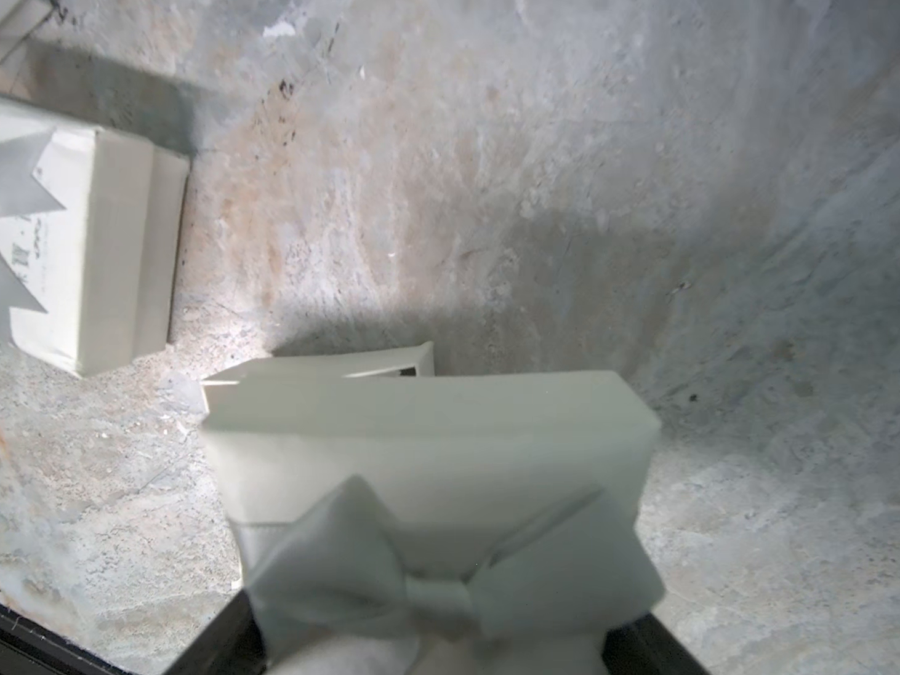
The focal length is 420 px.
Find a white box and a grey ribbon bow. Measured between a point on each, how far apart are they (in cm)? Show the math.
White box: at (92, 255), depth: about 12.9 cm
Grey ribbon bow: at (569, 578), depth: about 6.4 cm
Offset across the image: about 14.0 cm
Depth offset = 12.9 - 6.4 = 6.5 cm
Straight-line distance = sqrt(offset across the image^2 + depth offset^2) = sqrt(14.0^2 + 6.5^2) = 15.4 cm
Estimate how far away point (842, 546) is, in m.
0.14
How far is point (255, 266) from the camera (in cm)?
15.8
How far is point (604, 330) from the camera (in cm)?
14.1
